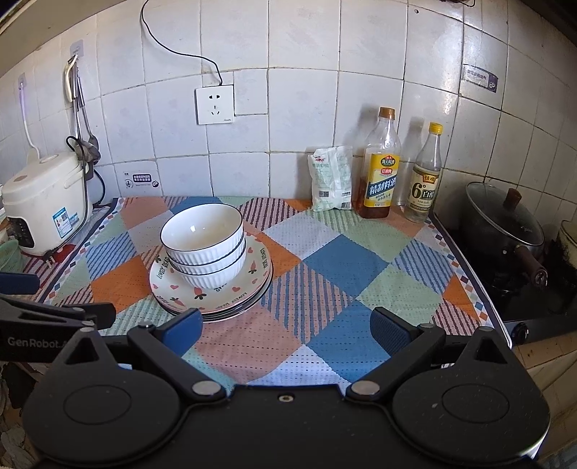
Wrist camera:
(1) What's the camera's distance to the spot at pixel (x=66, y=257)? Reply in plain English.
Solution: The distance from the camera to the spot at pixel (x=66, y=257) is 499 mm.
(2) Along the viewing direction, how far away is the spot at pixel (x=426, y=266)? Reply in plain English.
Solution: Measured from the camera, the spot at pixel (x=426, y=266) is 489 mm away.
(3) Guess how far the spot at pixel (x=267, y=125) is from the lens. Reply in plain English.
Solution: From where the picture was taken, the spot at pixel (x=267, y=125) is about 574 mm away.
(4) Tell me which of the spot at pixel (x=457, y=308) and the spot at pixel (x=324, y=174) sits nearer to the lens. Reply in plain English.
Solution: Looking at the spot at pixel (x=457, y=308) and the spot at pixel (x=324, y=174), the camera sits closer to the spot at pixel (x=457, y=308).
(5) What distance separates the spot at pixel (x=304, y=346) from the camera? Reply in plain English.
Solution: The distance between the lens and the spot at pixel (x=304, y=346) is 358 mm.
(6) is the spot at pixel (x=296, y=162) further away than 900 mm from cam
Solution: no
